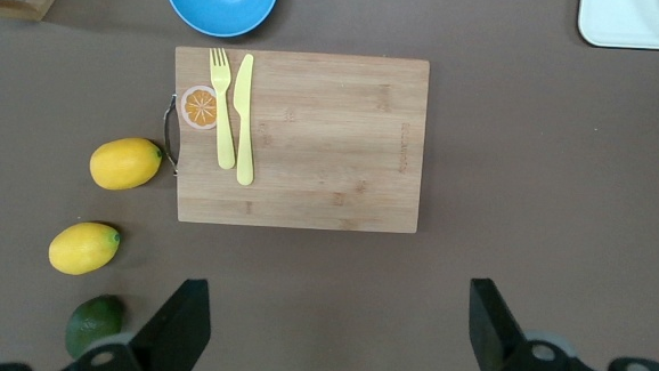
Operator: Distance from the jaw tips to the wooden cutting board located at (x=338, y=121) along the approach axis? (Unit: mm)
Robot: 427 millimetres
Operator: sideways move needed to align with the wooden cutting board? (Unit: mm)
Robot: 31 millimetres to the left
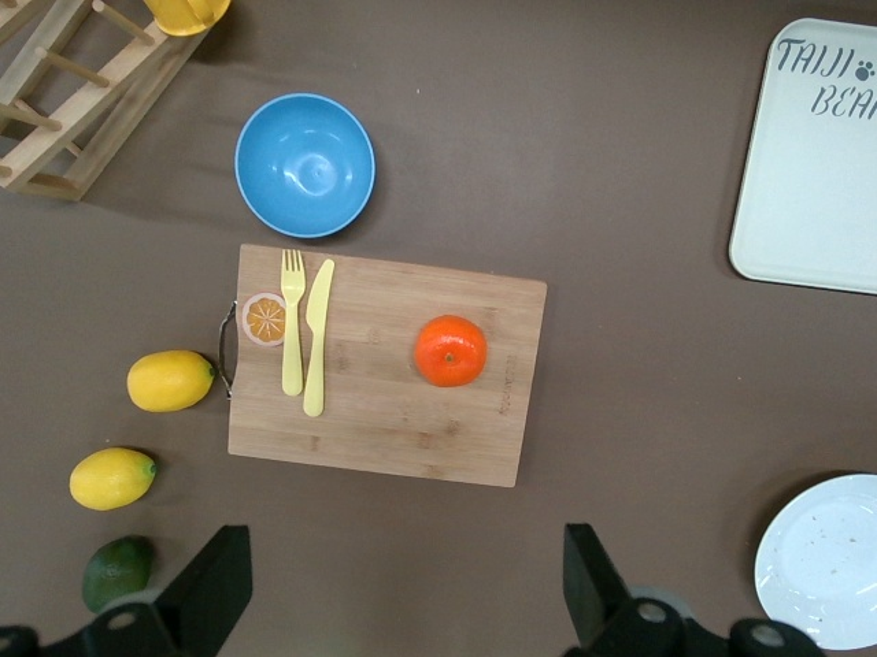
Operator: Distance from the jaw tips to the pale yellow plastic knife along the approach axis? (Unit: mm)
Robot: 413 millimetres
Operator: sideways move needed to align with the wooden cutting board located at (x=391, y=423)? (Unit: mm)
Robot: 48 millimetres to the left
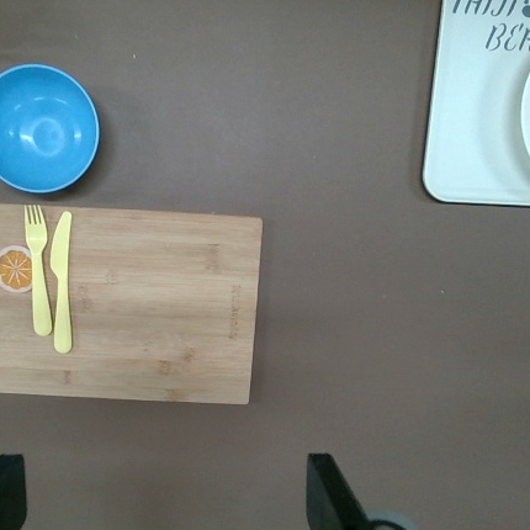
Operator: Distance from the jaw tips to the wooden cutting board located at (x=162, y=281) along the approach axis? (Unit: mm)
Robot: 426 millimetres
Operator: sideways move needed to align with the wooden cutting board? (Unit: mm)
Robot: 34 millimetres to the left
